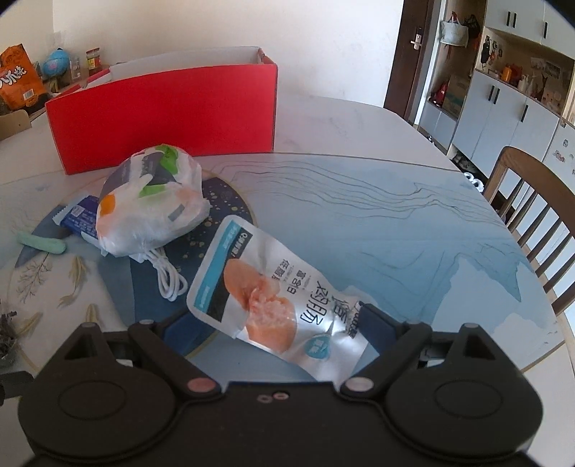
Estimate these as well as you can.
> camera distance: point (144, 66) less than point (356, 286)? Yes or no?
No
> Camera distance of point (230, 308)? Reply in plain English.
The estimated depth of point (230, 308) from the camera is 11.9 centimetres.
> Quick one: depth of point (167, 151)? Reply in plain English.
Point (167, 151) appears at a camera distance of 20.8 centimetres.
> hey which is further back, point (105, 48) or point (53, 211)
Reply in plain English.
From the camera's viewpoint, the farther of point (105, 48) and point (53, 211) is point (105, 48).
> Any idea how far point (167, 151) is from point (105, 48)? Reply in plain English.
Point (167, 151) and point (105, 48) sit about 118.2 centimetres from each other.
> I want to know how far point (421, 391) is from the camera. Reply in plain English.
The camera is separated from point (421, 391) by 5.0 centimetres.
